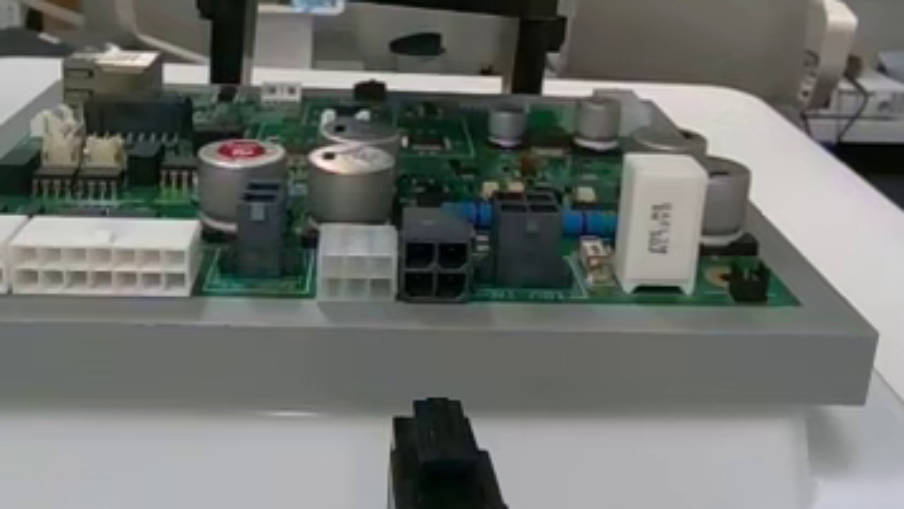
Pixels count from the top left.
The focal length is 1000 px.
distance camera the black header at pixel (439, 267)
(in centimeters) 18cm
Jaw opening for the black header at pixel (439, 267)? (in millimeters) 14mm
